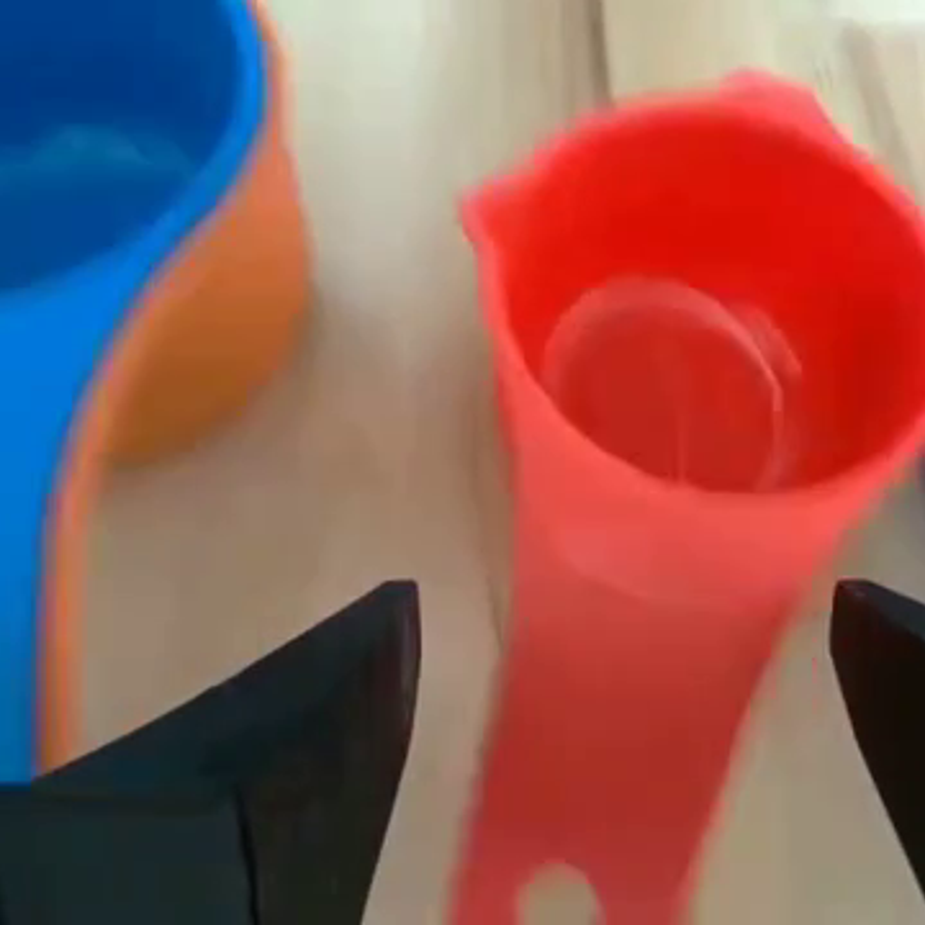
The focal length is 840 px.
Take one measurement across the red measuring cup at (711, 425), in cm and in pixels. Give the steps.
Actual size ≈ 12.6 cm
Opposite edges: (704, 825), (718, 88)
Size in pixels = √((718 − 704)² + (825 − 88)²) = 737 px
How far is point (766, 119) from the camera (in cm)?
14.1
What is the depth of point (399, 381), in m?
0.17
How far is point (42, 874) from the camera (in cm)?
3.9
